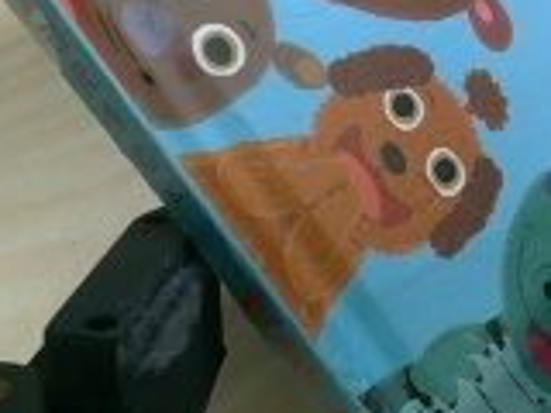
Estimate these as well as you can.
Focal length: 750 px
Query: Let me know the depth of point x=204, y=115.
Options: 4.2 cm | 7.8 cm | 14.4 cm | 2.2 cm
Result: 7.8 cm
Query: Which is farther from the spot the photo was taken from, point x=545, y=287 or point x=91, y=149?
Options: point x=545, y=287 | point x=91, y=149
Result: point x=91, y=149
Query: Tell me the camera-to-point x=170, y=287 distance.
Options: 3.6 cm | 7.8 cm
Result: 7.8 cm
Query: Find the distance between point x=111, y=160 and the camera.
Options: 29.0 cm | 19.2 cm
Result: 19.2 cm
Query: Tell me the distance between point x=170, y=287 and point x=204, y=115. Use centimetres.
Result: 1.8 cm
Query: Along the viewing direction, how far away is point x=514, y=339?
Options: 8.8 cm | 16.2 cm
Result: 8.8 cm
